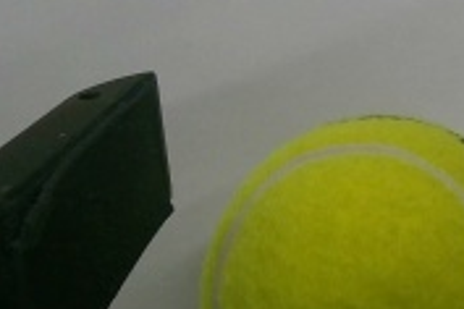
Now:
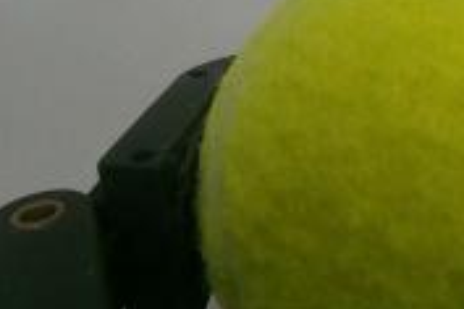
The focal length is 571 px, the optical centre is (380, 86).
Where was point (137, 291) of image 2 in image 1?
on the gripper
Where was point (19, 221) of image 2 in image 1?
on the gripper
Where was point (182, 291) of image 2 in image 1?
on the gripper
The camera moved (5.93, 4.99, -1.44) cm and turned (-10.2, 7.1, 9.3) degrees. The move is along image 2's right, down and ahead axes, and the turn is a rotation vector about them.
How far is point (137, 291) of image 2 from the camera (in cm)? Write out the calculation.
In image 1: it moves with the camera, so can't triangulate
Depth by eye ≈ 7.5 cm
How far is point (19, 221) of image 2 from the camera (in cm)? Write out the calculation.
In image 1: it moves with the camera, so can't triangulate
Depth by eye ≈ 6.9 cm
